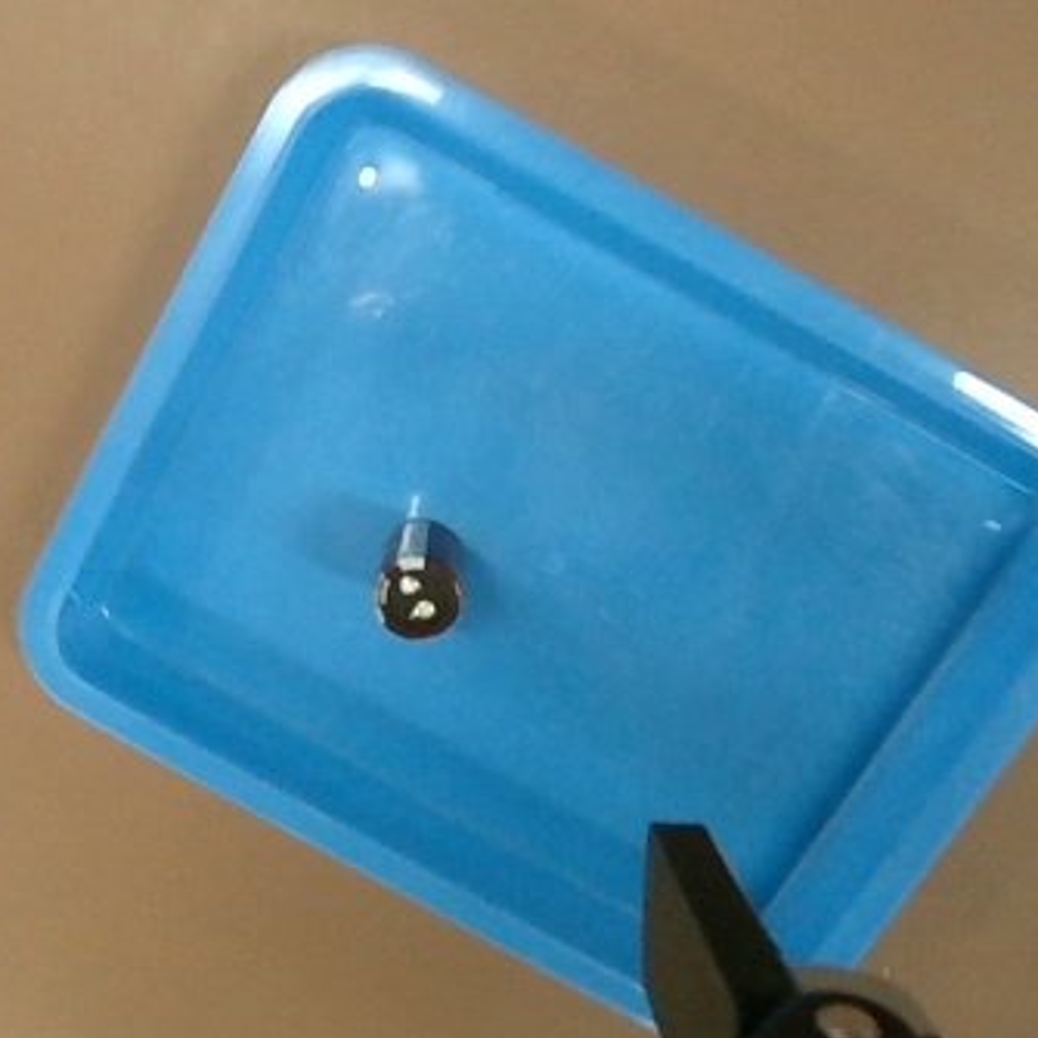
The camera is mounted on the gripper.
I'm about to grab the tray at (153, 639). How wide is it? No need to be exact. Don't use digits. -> Three hundred thirty-three millimetres
